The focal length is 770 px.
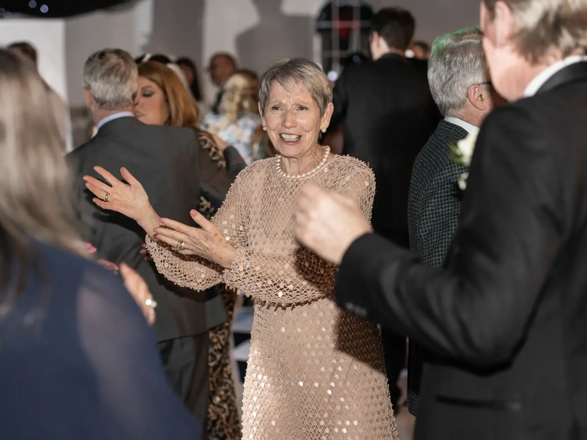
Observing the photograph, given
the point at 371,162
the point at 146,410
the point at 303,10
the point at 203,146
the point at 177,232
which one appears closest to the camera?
the point at 146,410

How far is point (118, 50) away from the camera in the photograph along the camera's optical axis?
311cm

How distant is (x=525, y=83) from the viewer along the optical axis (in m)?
1.31

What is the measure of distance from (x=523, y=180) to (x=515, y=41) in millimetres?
271

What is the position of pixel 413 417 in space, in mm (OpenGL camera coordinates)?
(631, -1039, -4054)

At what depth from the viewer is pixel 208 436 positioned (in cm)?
336

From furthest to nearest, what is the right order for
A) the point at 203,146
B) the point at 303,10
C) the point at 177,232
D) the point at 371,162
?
the point at 303,10
the point at 371,162
the point at 203,146
the point at 177,232

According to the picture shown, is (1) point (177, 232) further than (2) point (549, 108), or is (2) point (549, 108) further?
(1) point (177, 232)

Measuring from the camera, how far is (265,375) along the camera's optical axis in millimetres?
2453

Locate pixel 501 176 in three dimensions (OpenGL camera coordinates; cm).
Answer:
(32, 7, -117)

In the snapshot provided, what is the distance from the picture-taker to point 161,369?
1151 millimetres

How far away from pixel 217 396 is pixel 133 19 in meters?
6.90

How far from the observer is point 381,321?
1.26m

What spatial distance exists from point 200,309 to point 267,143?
4.50 feet

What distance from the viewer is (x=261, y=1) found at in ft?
30.0

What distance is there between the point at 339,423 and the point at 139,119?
176 cm

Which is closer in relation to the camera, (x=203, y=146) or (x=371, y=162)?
(x=203, y=146)

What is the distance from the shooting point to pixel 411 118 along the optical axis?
14.0 feet

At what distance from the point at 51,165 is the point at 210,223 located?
42.2 inches

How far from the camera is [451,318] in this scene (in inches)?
45.7

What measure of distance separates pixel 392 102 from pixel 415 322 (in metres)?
3.17

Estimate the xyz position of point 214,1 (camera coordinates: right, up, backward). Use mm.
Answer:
(-938, 2606, -9181)

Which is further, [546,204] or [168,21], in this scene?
[168,21]
